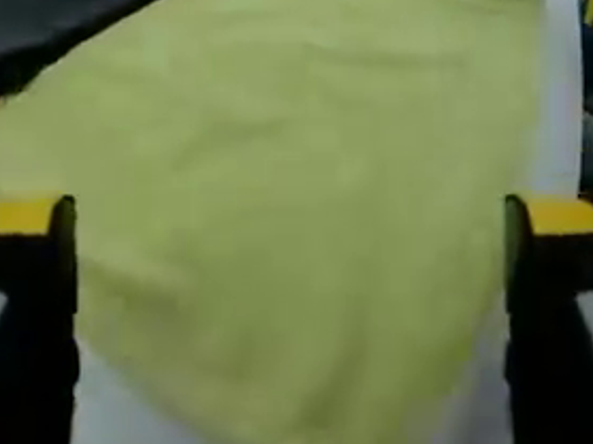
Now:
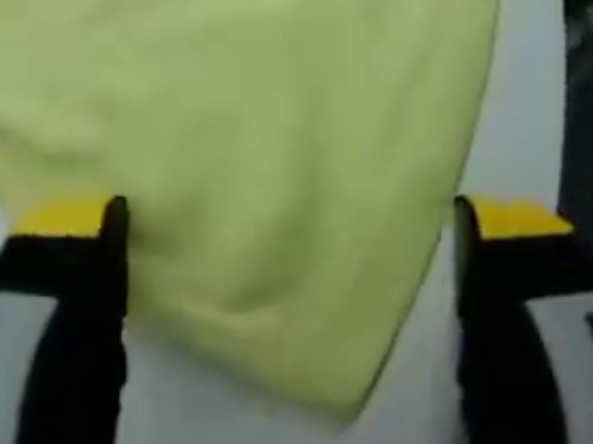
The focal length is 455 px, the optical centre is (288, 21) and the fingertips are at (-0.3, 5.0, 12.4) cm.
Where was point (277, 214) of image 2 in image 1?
[327, 367]
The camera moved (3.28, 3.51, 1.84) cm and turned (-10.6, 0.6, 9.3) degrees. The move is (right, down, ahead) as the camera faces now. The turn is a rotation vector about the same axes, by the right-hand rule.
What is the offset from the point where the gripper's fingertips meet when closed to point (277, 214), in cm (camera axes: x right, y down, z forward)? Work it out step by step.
Same point in image 1: (327, 367)
Lens distortion: too large to triangulate
Depth ≈ 12.4 cm
Right of the camera ≈ -0.3 cm
Down from the camera ≈ 5.6 cm
From the fingertips = (right, down, depth) - fingertips = (-0.3, 5.6, 12.4) - (-0.3, 5.0, 12.4) = (0.0, 0.6, 0.0) cm
Between the fingers? yes
